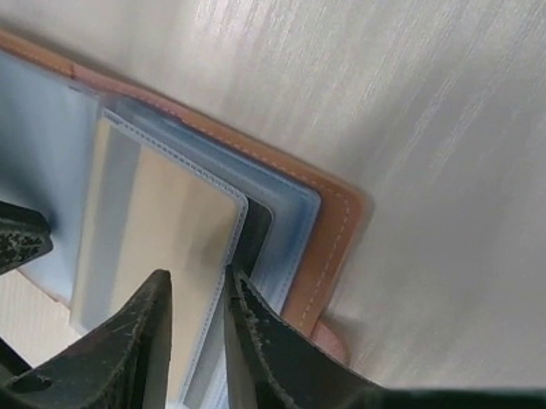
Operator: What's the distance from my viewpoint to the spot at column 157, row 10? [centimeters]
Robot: approx. 15.1 centimeters
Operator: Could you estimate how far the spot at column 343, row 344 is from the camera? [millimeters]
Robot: approx. 156 millimeters
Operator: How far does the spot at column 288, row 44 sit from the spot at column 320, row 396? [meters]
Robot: approx. 0.093 meters
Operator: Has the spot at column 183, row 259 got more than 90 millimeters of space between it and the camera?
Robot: yes
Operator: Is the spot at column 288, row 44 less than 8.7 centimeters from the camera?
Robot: no
